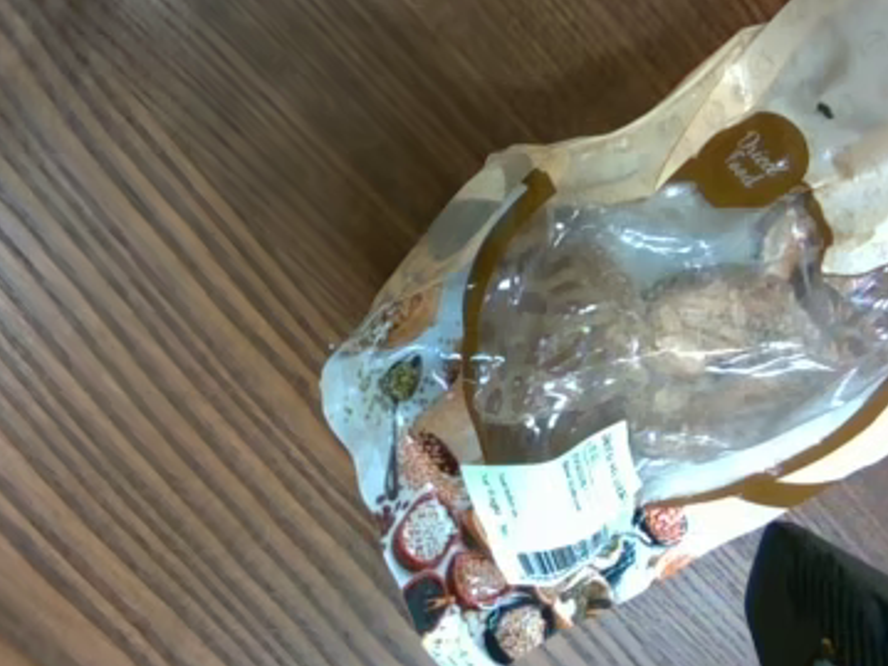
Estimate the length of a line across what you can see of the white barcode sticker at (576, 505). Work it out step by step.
Actual span ~ 3.6 cm
Opposite edges: (485, 531), (636, 489)
Span in the image = sqrt((636 - 485)**2 + (531 - 489)**2) = 157 px
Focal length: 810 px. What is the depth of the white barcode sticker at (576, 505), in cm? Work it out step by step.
Depth = focal length * actual span / span in the image = 810 * 3.6 / 157 = 18.6 cm
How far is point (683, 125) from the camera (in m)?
0.180
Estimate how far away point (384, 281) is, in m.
0.195
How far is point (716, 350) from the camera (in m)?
0.167
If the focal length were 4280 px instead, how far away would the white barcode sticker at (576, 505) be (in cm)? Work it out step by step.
Depth = focal length * actual span / span in the image = 4280 * 3.6 / 157 = 98.1 cm
